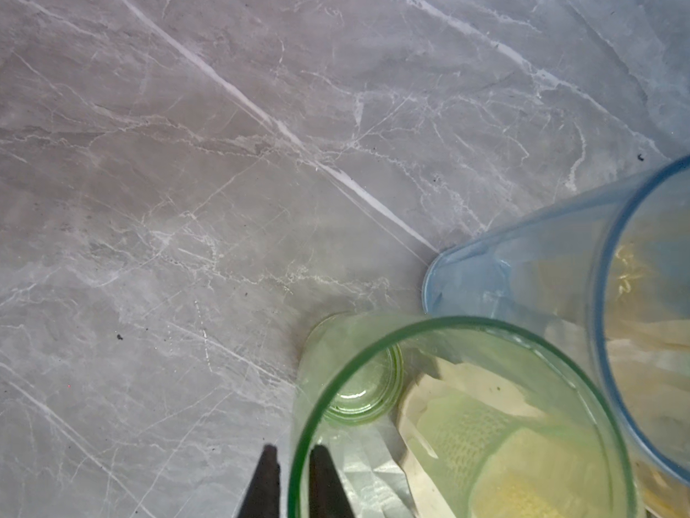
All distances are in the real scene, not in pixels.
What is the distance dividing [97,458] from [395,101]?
27.1 centimetres

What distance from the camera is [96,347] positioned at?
0.201 m

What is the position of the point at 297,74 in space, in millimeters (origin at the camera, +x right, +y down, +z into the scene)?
(-31, -109, 230)

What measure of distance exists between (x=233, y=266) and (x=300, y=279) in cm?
4.1

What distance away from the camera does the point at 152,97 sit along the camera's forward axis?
21.3cm

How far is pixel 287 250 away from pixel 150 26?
15.5 centimetres

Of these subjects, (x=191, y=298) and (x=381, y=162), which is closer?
(x=191, y=298)

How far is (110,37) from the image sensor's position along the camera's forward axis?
0.687 ft

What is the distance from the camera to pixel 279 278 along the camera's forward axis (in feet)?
0.731

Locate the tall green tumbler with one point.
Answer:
(461, 465)

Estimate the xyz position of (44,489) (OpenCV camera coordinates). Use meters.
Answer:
(-0.174, 0.125, 0.192)

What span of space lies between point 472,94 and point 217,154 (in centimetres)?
16.6

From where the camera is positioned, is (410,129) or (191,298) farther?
(410,129)

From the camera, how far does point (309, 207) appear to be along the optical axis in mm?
228

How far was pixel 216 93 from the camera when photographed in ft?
0.722

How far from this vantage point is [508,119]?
0.836 feet

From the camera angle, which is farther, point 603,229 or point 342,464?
point 342,464

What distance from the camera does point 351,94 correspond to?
0.236 meters
